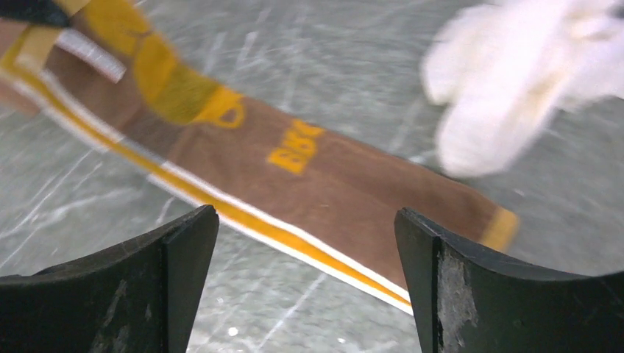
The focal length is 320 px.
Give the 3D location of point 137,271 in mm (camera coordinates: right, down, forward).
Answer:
(-48, 26, 84)

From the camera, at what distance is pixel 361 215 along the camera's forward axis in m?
0.304

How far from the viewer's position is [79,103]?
0.290 m

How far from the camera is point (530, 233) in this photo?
0.968ft

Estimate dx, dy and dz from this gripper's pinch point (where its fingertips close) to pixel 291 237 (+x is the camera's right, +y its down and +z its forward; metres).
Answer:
(-0.020, 0.041, 0.157)

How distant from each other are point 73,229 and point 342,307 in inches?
11.43

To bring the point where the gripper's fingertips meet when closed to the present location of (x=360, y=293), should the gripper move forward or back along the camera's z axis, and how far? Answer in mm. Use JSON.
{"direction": "forward", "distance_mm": 141}

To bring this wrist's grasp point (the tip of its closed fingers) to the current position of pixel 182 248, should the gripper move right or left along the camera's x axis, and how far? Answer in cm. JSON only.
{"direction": "left", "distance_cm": 4.2}

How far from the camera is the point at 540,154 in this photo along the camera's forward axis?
31.9cm

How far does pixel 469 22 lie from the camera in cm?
33.3

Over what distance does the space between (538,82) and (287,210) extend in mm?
266

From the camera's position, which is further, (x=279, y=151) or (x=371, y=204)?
(x=279, y=151)

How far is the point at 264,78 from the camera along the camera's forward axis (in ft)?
1.243

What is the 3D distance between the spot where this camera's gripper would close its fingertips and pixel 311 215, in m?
0.163

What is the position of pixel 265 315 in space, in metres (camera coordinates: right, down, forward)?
(-0.048, 0.128, 0.290)

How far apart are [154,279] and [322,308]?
221 millimetres

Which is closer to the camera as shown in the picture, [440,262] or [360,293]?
[440,262]

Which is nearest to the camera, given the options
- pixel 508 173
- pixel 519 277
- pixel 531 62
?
pixel 519 277

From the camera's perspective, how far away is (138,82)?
0.327 m

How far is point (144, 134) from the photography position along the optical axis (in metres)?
0.338

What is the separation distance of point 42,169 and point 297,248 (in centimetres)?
31.2

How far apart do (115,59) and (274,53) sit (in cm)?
17.0

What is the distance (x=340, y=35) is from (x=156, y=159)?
0.845 feet

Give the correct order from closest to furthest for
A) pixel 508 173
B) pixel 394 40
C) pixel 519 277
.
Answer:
pixel 519 277
pixel 508 173
pixel 394 40

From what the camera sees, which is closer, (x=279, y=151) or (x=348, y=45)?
(x=279, y=151)

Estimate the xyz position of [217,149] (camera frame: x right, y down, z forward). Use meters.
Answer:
(-0.107, -0.027, 0.341)

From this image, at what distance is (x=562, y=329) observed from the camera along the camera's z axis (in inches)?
2.03
